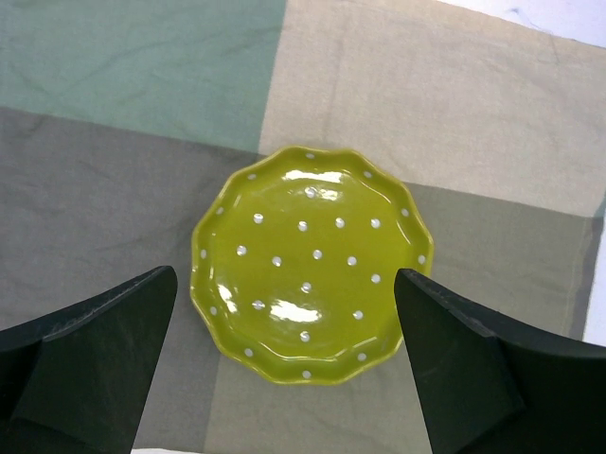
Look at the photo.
Measured from the camera, the closer of the yellow plate at [312, 303] and pixel [512, 419] is pixel [512, 419].
The estimated distance from the mat at [454, 113] to the yellow plate at [312, 303] is 20.1 centimeters.
When pixel [421, 376] and pixel [227, 107] are compared by camera distance, the farther is pixel [227, 107].
From the viewpoint of this photo, the mat at [454, 113] is 31.5 centimeters away.
From the viewpoint of this photo, pixel [147, 122] is 28.7 centimeters away.
The distance between the lens and pixel [258, 76] is 29.5 centimeters.
